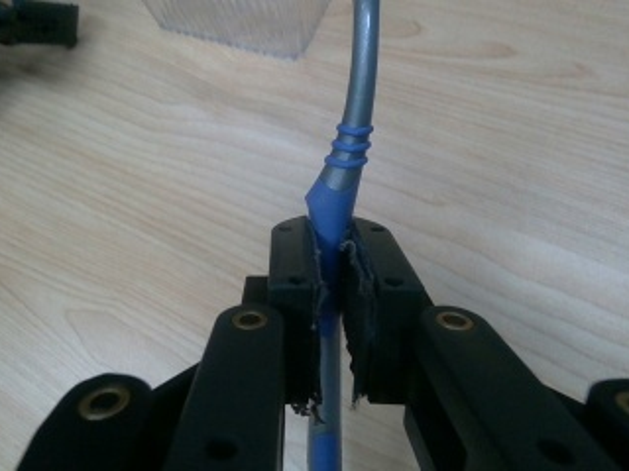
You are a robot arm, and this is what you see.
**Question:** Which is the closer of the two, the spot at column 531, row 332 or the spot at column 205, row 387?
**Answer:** spot at column 205, row 387

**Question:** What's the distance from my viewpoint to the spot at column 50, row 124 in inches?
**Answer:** 9.8

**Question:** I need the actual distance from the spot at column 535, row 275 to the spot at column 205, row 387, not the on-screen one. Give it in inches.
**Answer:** 7.0

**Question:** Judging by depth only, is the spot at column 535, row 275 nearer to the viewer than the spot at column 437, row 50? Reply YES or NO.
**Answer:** YES

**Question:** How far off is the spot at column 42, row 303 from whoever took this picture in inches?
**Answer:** 8.4

